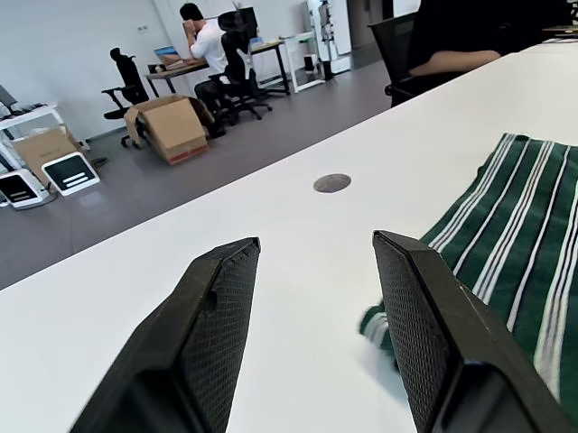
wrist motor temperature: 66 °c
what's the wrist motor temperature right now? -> 66 °c
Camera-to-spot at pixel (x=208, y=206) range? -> About 43.5 cm.
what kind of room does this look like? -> an office or workspace
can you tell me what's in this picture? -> a black gripper is over a white table with a green and white striped cloth on it, and behind it are desks, chairs, cardboard boxes and a person in a white shirt.
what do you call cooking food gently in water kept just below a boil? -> simmering
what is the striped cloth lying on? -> the white table
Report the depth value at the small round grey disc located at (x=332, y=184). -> About 41.2 cm.
